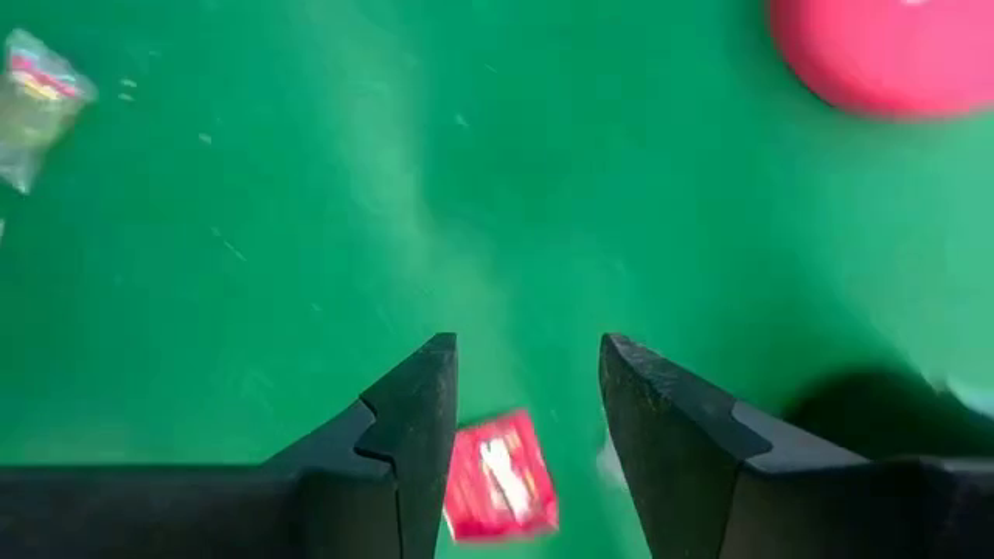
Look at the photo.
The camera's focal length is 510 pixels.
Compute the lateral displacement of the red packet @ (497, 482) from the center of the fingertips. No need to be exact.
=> 1 centimetre to the left
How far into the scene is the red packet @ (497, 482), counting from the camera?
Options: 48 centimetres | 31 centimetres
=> 31 centimetres
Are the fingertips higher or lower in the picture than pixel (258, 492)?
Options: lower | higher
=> higher
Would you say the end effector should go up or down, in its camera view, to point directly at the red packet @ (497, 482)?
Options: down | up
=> down
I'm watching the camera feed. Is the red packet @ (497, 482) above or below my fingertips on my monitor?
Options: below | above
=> below
